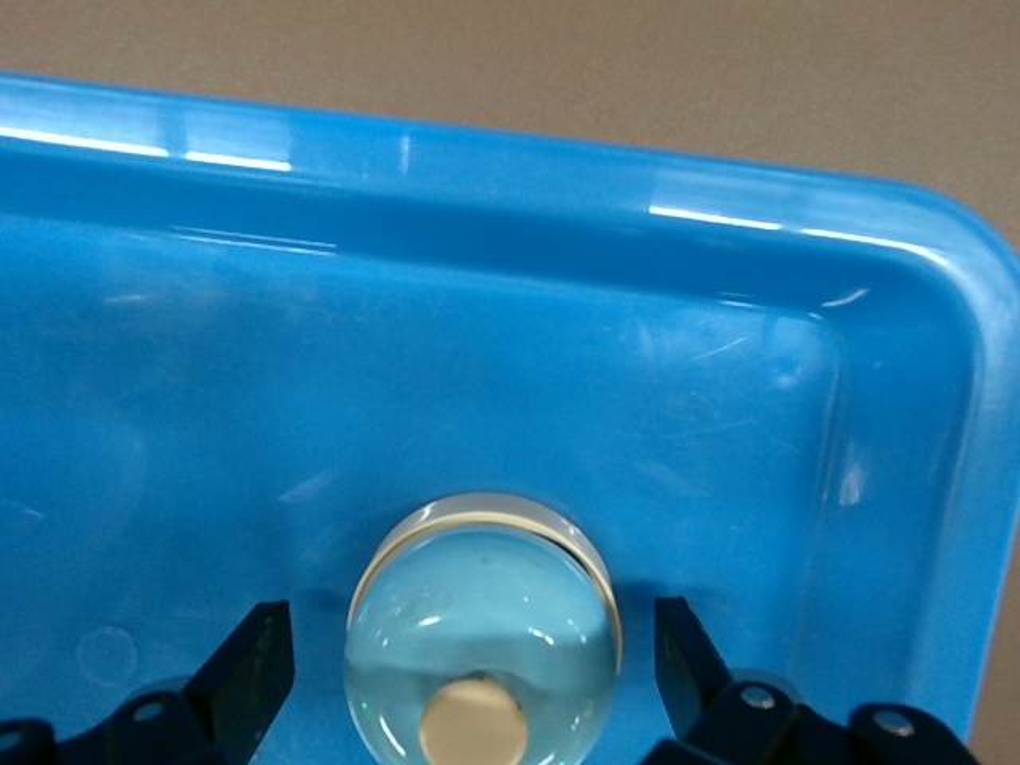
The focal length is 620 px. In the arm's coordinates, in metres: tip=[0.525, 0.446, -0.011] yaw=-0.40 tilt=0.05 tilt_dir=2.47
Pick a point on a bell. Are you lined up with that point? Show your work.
Bell: pixel (482, 643)
Spot straight below the gripper: (473, 609)
Offset right in the picture ≈ 0.007 m
Offset up in the picture ≈ 0.015 m, ignoring height (the point only appears below the landing spot because of the viewpoint)
Picture right, in the arm's axes = (cos(yaw), sin(yaw)) = (cos(-0.40), sin(-0.40)) = (0.921, -0.389)
Picture up, in the arm's axes = (-sin(yaw), cos(yaw)) = (0.389, 0.921)
Move = offset right * picture right + offset up * picture up = 0.007 * (0.921, -0.389) + 0.015 * (0.389, 0.921) = (0.012, 0.011) m
Goal = tip + move = (0.525, 0.446) + (0.012, 0.011) = (0.537, 0.457) m
Distance to move = sqrt(0.012^2 + 0.011^2) = 0.016 m
Lined up (within 0.02 m)? 0.016 < 0.02, so yes
